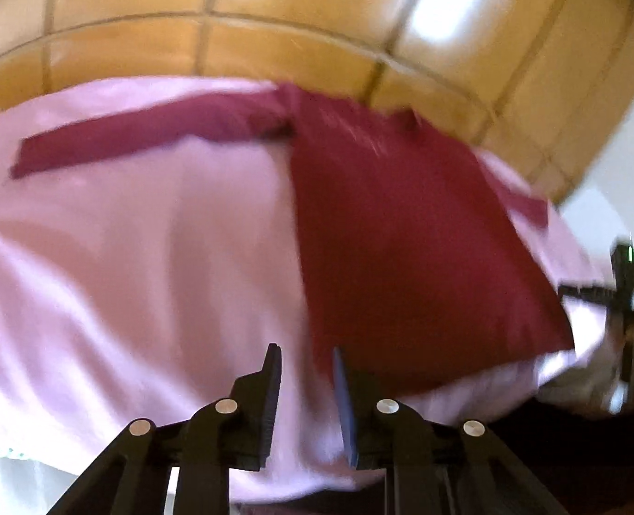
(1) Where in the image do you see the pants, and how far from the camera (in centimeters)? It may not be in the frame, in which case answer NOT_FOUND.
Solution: NOT_FOUND
(2) Point to a pink bedspread, then give the depth in centimeters. It may not be in the frame, in which case answer NOT_FOUND.
Solution: (133, 270), 20.5 centimeters
(3) Does pixel (234, 100) appear deeper in the image than the wooden panel wall at pixel (309, 34)? (Y/N)
It may not be in the frame, in which case answer NOT_FOUND.
Solution: N
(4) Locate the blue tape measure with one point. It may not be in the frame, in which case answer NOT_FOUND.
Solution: NOT_FOUND
(5) How far away does pixel (187, 351) sit from the point where this was shot?
Solution: 18.3 centimeters
